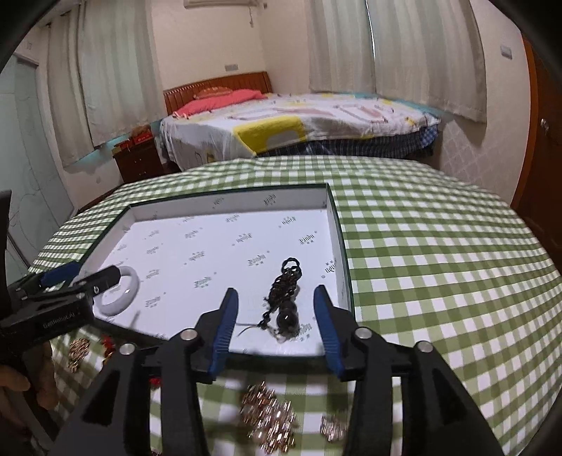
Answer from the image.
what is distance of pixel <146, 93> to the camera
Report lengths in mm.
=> 1579 mm.
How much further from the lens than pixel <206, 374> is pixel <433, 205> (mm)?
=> 198 mm.
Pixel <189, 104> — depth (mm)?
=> 1774 mm.
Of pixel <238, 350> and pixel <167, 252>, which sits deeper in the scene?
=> Pixel <167, 252>.
